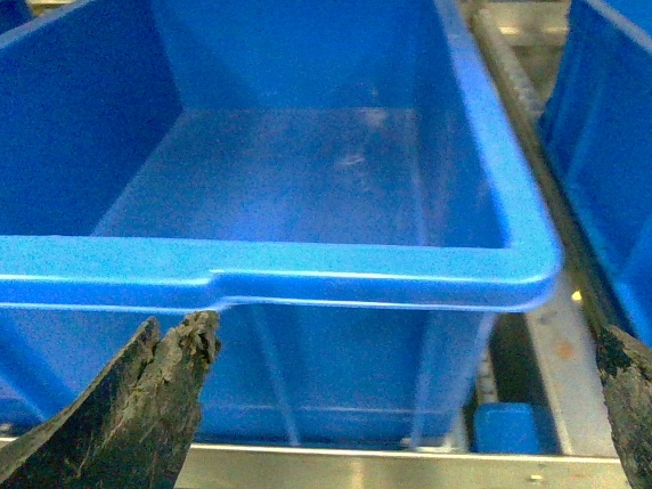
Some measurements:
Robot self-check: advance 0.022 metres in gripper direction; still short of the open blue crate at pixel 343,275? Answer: yes
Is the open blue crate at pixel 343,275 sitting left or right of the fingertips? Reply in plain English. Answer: Relative to the end effector, the open blue crate at pixel 343,275 falls on the left.
